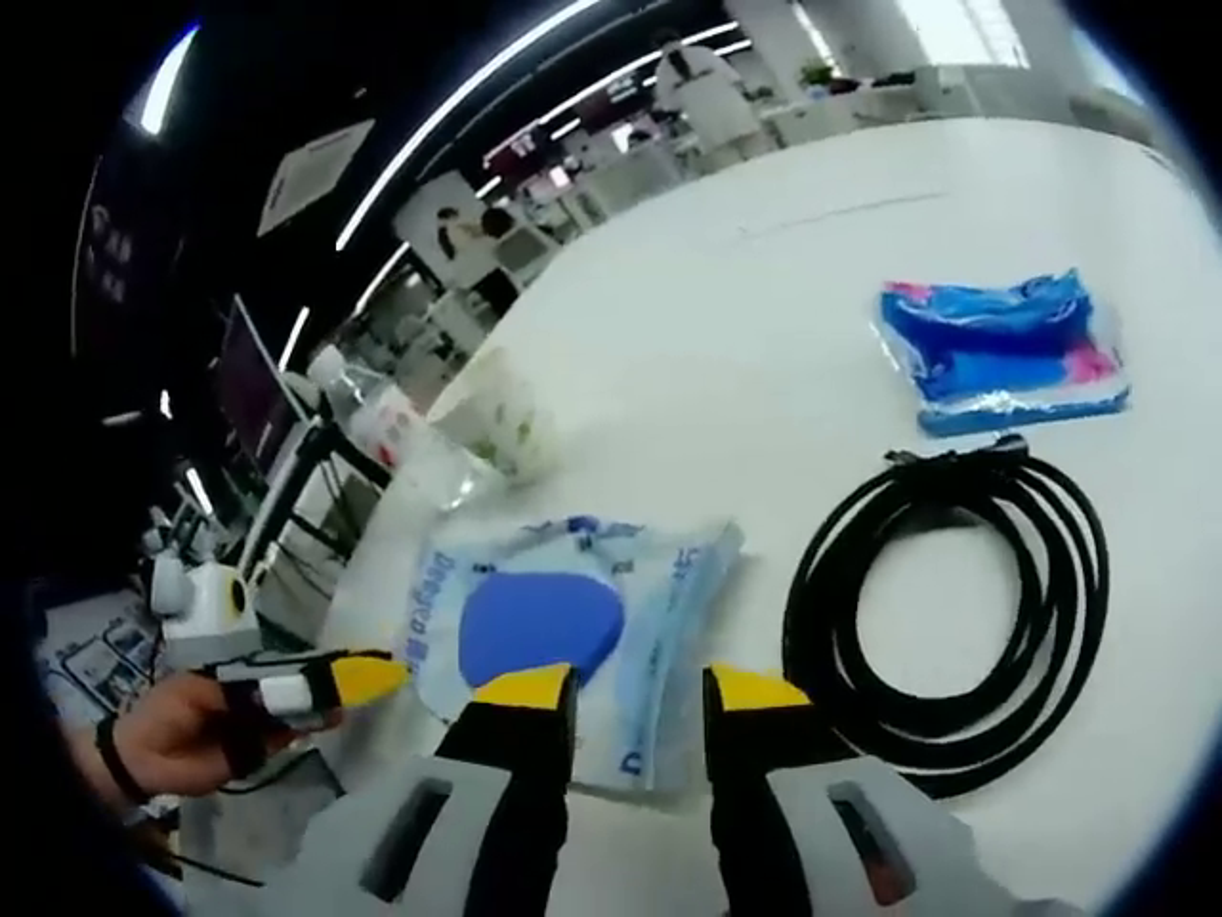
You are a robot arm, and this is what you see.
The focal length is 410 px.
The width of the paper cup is 5.8 cm.
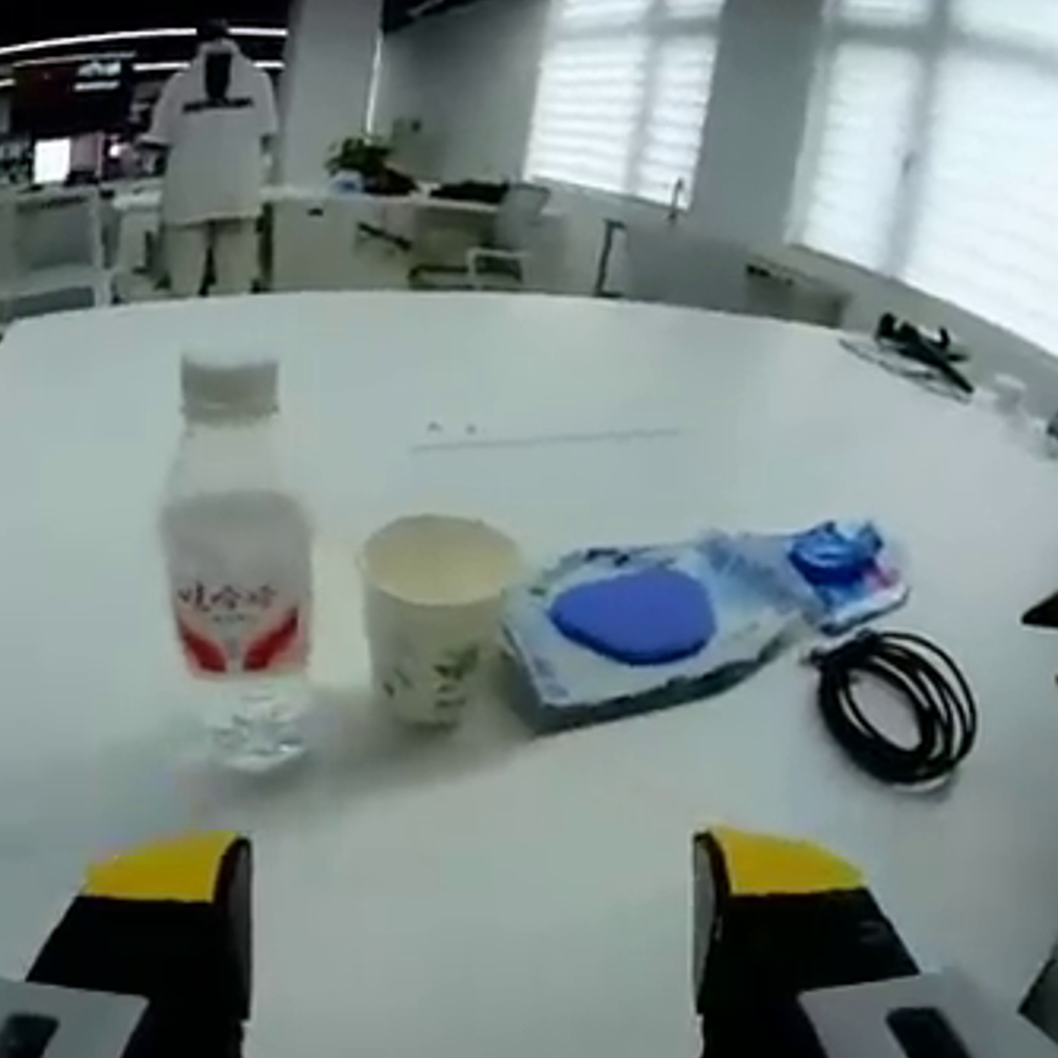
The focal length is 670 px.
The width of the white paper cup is 5.5 cm.
